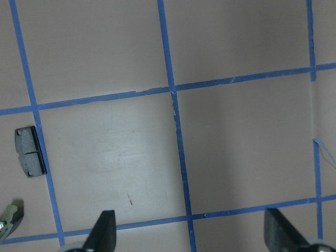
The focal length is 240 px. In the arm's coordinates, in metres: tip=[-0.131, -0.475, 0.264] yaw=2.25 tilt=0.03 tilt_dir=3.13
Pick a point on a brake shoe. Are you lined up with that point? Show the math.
Brake shoe: pixel (11, 215)
Where the gripper would land: (174, 145)
Gap right in the picture ≈ -0.287 m
Gap up in the picture ≈ -0.113 m
Picture right, in the arm's axes = (cos(yaw), sin(yaw)) = (cos(2.25), sin(2.25)) = (-0.628, 0.778)
Picture up, in the arm's axes = (-sin(yaw), cos(yaw)) = (-0.778, -0.628)
Move = gap right · picture right + gap up · picture up = -0.287 · (-0.628, 0.778) + (-0.113) · (-0.778, -0.628) = (0.268, -0.152) m
Target = tip + move = (-0.131, -0.475) + (0.268, -0.152) = (0.137, -0.627) m
Length of the move = √(0.268² + (-0.152)²) = 0.308 m
Lined up (within 0.02 m)? 0.308 ≥ 0.02, so no
